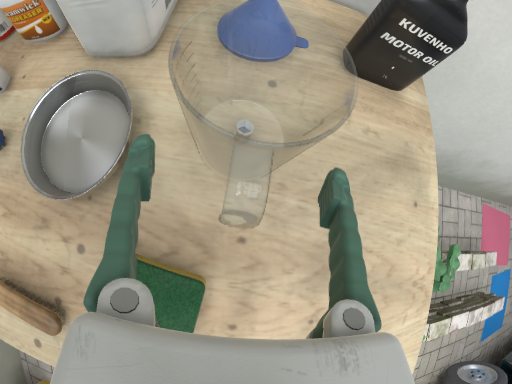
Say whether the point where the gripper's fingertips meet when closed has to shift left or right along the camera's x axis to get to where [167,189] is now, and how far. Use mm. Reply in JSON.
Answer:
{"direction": "left", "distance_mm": 83}

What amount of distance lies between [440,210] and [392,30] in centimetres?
169.5

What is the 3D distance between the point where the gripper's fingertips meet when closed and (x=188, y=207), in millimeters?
102

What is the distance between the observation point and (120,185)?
0.111m

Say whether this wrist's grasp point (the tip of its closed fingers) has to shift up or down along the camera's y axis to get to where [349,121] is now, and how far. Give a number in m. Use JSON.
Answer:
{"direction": "up", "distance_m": 0.078}

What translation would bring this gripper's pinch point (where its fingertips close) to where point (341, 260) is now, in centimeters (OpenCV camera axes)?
(5.2, 5.0, -6.6)

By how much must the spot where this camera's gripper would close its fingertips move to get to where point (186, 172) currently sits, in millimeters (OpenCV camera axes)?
(-64, -4, 80)

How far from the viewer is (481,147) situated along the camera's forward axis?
2.451 ft

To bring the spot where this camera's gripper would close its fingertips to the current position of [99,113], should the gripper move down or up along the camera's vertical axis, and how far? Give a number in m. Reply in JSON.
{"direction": "up", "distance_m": 0.075}

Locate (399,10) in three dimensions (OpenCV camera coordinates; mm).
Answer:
(156, -198, 182)

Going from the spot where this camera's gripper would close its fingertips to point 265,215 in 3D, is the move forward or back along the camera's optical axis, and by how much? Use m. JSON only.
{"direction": "forward", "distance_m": 0.088}

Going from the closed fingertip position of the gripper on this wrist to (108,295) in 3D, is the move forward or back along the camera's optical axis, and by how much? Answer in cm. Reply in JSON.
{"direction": "back", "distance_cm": 11.5}

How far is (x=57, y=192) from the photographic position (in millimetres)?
203

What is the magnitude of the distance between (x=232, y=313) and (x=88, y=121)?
273mm

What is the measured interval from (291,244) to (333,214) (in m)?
0.122

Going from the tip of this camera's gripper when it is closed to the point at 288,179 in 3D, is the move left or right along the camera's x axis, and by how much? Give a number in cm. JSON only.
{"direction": "right", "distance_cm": 4.7}

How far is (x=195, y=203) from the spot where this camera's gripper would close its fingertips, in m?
0.098

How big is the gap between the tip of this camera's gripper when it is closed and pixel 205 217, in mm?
98

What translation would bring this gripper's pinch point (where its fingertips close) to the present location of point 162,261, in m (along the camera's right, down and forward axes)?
(-0.087, 0.090, 0.062)

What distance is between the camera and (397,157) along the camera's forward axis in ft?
1.015
